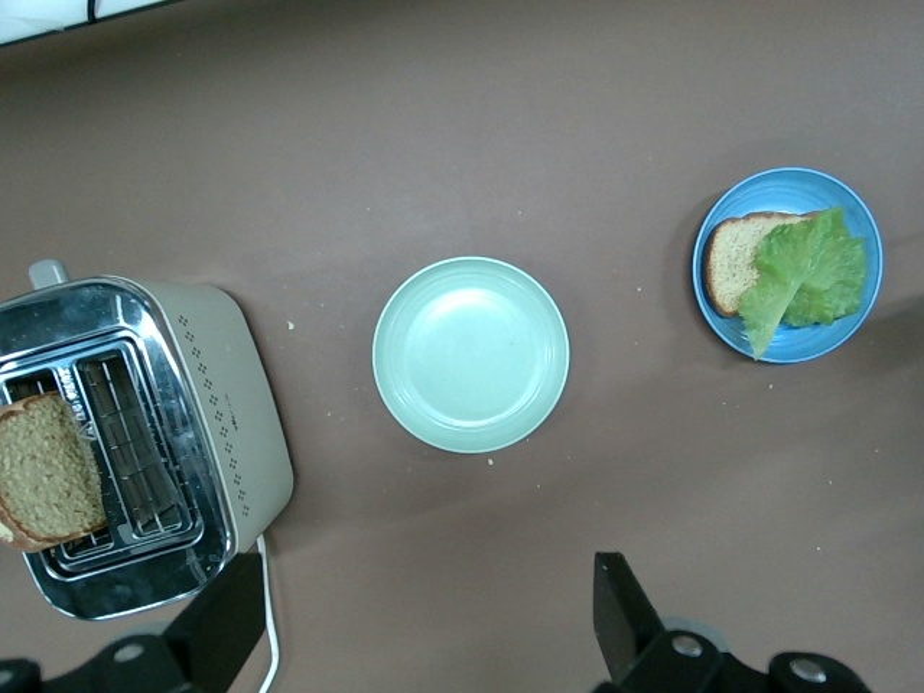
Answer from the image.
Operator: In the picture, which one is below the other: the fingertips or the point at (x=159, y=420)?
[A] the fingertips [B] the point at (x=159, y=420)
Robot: [A] the fingertips
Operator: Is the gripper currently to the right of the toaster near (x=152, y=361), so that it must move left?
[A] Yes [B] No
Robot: [A] Yes
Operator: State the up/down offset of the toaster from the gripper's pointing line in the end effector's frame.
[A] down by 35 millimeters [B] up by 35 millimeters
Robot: [B] up by 35 millimeters
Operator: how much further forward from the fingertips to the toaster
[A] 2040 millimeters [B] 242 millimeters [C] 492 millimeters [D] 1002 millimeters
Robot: [B] 242 millimeters
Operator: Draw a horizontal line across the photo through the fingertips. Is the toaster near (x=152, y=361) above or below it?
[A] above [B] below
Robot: [A] above
